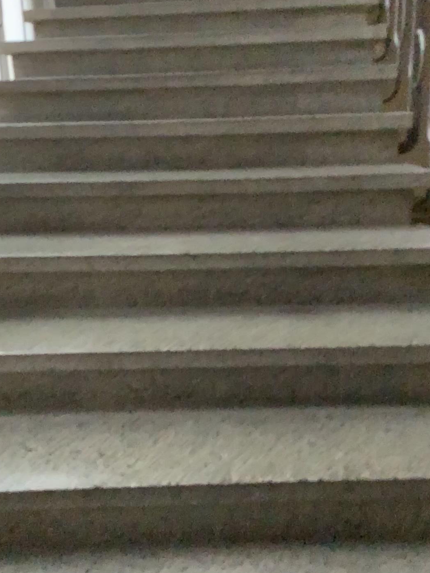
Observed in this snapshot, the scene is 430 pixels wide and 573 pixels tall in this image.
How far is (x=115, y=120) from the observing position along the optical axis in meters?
2.42

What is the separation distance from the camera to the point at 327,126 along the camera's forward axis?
7.11ft

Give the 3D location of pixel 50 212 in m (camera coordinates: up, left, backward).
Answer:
(0.23, 0.51, -2.01)

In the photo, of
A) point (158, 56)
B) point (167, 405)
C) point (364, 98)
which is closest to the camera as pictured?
point (167, 405)

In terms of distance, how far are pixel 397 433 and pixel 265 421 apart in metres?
0.29

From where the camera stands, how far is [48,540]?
4.13 feet

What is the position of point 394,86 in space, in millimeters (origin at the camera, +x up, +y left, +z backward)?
(720, -649, -2347)

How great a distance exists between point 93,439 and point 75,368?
0.18 metres

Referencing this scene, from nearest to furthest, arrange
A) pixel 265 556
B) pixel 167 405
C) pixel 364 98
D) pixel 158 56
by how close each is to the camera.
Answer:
pixel 265 556
pixel 167 405
pixel 364 98
pixel 158 56

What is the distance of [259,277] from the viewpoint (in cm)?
172

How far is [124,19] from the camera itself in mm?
2998

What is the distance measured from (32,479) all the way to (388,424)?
76 centimetres

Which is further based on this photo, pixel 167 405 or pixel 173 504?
pixel 167 405

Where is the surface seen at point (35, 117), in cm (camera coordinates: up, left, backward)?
(65, 69, -249)

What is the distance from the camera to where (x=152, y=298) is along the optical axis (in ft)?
5.76

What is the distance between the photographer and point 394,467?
124 cm

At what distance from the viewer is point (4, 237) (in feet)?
6.43

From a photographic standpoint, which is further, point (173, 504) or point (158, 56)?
point (158, 56)

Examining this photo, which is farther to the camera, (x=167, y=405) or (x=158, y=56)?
(x=158, y=56)

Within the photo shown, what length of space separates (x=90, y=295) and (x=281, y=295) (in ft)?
1.71

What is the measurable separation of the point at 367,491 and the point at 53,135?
66.1 inches

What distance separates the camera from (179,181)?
201 cm

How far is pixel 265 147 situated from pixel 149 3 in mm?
1337
